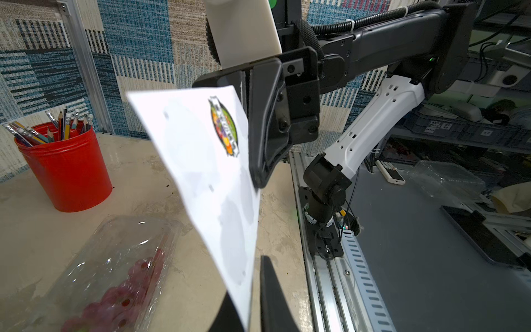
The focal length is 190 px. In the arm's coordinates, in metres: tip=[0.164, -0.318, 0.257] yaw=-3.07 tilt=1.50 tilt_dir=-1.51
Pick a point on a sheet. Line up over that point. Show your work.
Sheet: at (201, 161)
Spot straight below the gripper: (256, 265)
Offset right in the picture: about -0.021 m
Offset up in the picture: about -0.012 m (measured parallel to the ground, though from here the point appears above the landing spot)
Picture right, in the arm's axes = (cos(yaw), sin(yaw)) = (cos(-3.07), sin(-3.07)) = (-0.997, -0.072)
Picture up, in the arm's axes = (-sin(yaw), cos(yaw)) = (0.072, -0.997)
Move = offset right * picture right + offset up * picture up = -0.021 * (-0.997, -0.072) + (-0.012) * (0.072, -0.997) = (0.020, 0.013) m
Goal = tip + move = (0.164, -0.318) + (0.020, 0.013) = (0.184, -0.305) m
Length of the move = sqrt(0.020^2 + 0.013^2) = 0.024 m
Lined up before moving (within 0.02 m)? 0.024 >= 0.02, so no
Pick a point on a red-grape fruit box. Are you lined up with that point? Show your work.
Red-grape fruit box: at (115, 276)
Spot straight below the gripper: (256, 265)
Offset right in the picture: about -0.215 m
Offset up in the picture: about 0.118 m (measured parallel to the ground, though from here the point appears below the landing spot)
Picture right, in the arm's axes = (cos(yaw), sin(yaw)) = (cos(-3.07), sin(-3.07)) = (-0.997, -0.072)
Picture up, in the arm's axes = (-sin(yaw), cos(yaw)) = (0.072, -0.997)
Move = offset right * picture right + offset up * picture up = -0.215 * (-0.997, -0.072) + 0.118 * (0.072, -0.997) = (0.223, -0.102) m
Goal = tip + move = (0.164, -0.318) + (0.223, -0.102) = (0.387, -0.420) m
Length of the move = sqrt(0.223^2 + (-0.102)^2) = 0.245 m
Lined up (within 0.02 m)? 0.245 >= 0.02, so no
